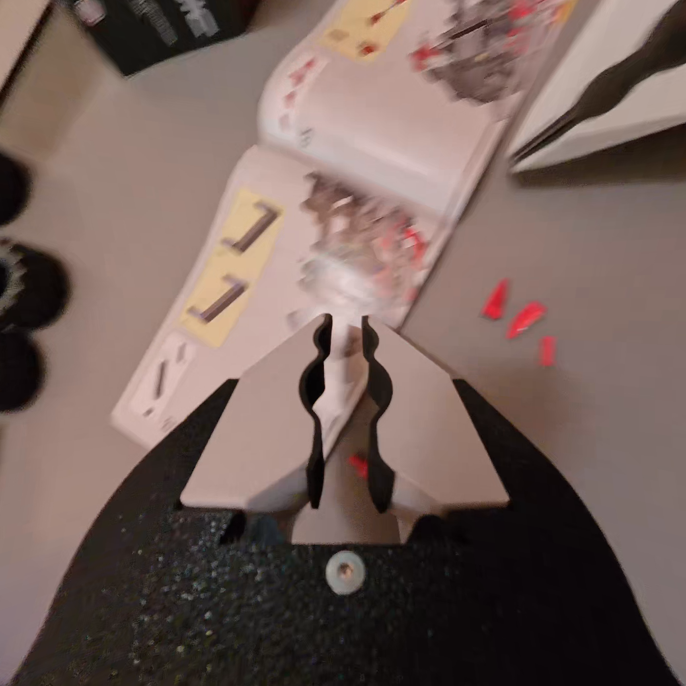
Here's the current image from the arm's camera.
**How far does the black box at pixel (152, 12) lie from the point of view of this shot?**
19.7 centimetres

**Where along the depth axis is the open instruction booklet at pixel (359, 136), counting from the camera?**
17.9 centimetres

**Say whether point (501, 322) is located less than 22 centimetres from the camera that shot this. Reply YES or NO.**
YES

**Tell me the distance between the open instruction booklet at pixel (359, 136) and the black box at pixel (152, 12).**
14.6 centimetres

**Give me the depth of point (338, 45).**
19.5 centimetres

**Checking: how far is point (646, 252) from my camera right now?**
16.8 centimetres

